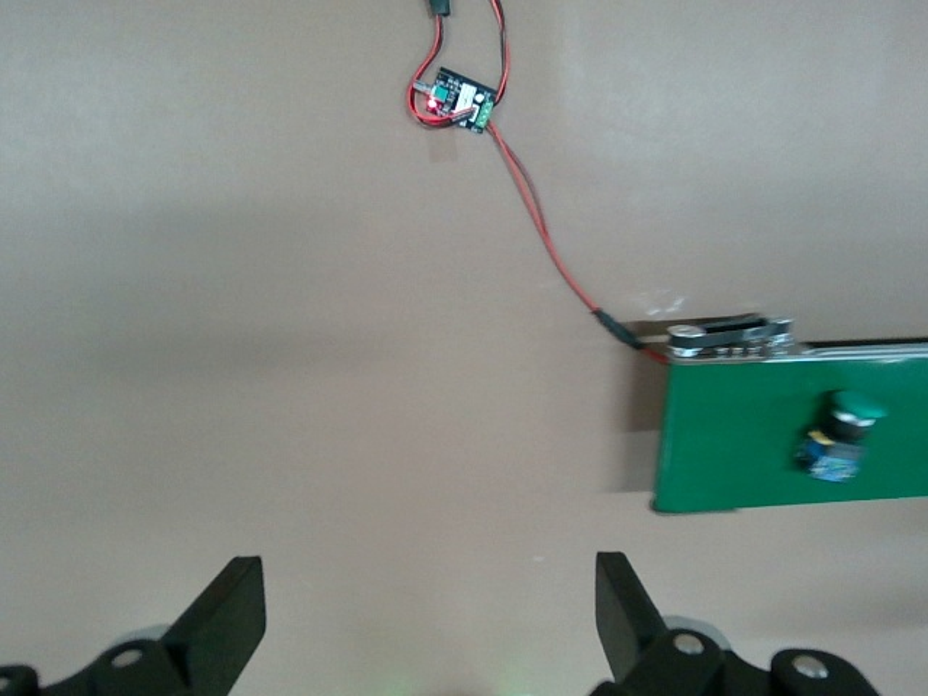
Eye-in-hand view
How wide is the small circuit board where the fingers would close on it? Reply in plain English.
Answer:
3.2 centimetres, roughly.
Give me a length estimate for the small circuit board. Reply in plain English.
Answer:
It comes to about 5.0 centimetres.
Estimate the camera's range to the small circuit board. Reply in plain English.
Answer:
Around 44.1 centimetres.
